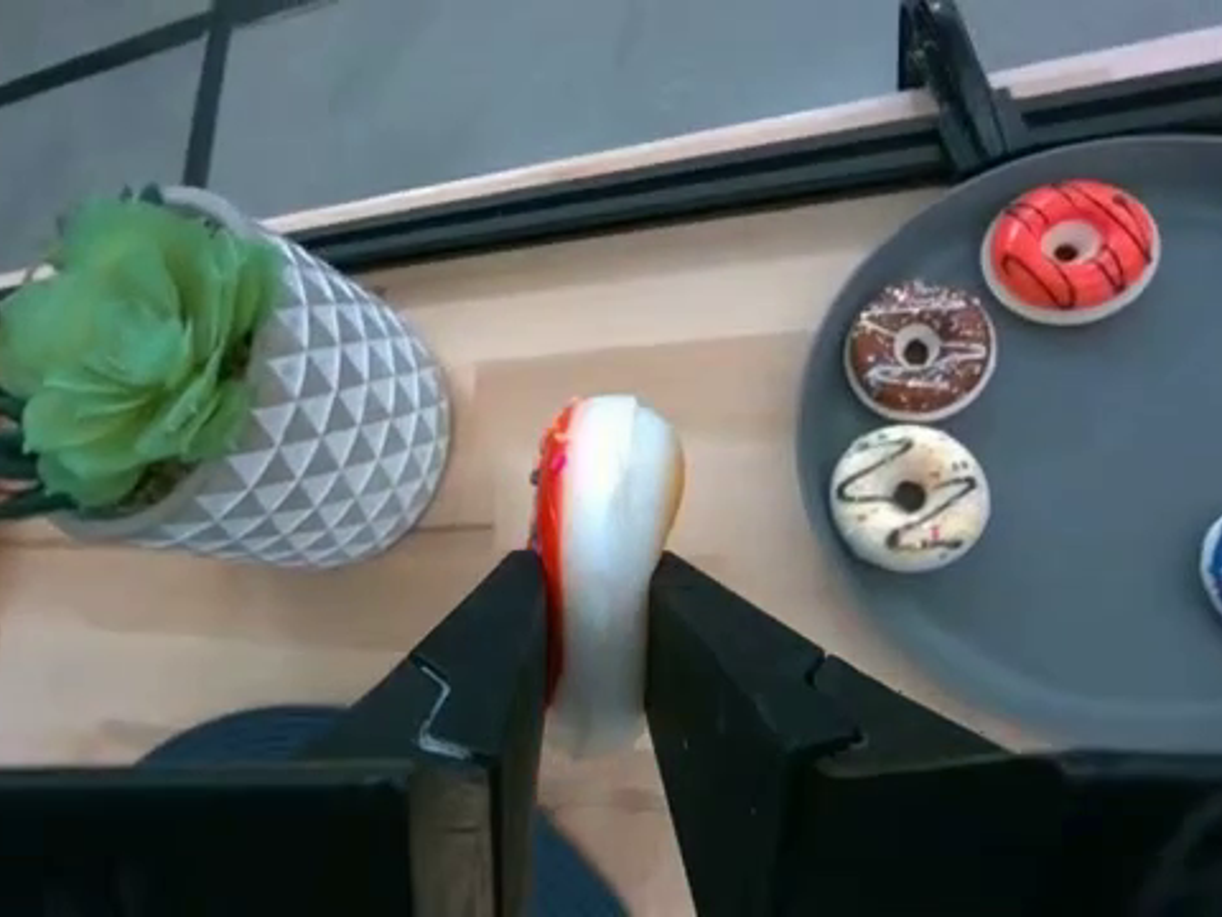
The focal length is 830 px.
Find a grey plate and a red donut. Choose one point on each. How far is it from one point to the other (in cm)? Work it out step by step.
Grey plate: at (1157, 411), depth ≈ 26.4 cm
Red donut: at (1073, 240), depth ≈ 27.3 cm
Offset across the image ≈ 6.1 cm
Depth offset = 27.3 - 26.4 = 0.9 cm
Total distance = √(offset across the image² + depth offset²) = √(6.1² + 0.9²) = 6.2 cm
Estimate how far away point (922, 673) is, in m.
0.279
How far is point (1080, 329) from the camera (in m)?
0.277
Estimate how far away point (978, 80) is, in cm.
28.2
